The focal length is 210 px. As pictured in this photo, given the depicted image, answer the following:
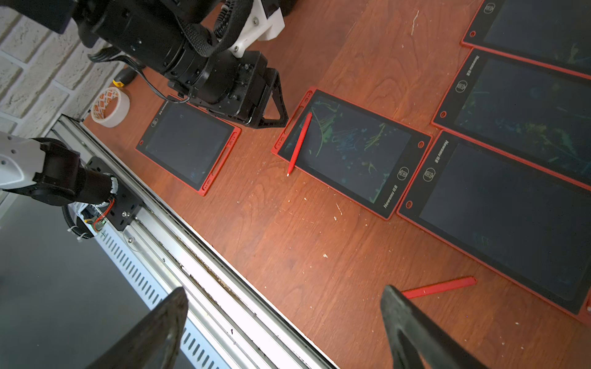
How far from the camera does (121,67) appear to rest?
21.77 inches

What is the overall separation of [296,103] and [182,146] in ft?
0.80

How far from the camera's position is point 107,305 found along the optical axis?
1.250 feet

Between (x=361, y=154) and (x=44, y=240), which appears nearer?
(x=361, y=154)

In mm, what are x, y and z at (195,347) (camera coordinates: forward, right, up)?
(325, -146, -242)

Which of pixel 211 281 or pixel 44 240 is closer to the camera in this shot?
pixel 211 281

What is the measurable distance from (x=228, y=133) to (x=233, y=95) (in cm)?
19.4

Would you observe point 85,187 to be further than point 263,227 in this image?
Yes

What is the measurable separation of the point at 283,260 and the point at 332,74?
0.32 metres

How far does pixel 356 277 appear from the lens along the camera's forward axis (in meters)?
0.30

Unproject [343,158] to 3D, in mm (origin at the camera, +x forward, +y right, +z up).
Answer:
(340, 90, 37)

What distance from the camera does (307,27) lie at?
1.375 feet

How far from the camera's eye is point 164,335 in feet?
0.23

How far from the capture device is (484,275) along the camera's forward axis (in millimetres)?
265

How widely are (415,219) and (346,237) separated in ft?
0.33

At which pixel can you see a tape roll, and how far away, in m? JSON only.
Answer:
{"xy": [110, 107], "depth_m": 0.505}

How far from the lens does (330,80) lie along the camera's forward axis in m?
0.38

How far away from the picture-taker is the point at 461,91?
321mm
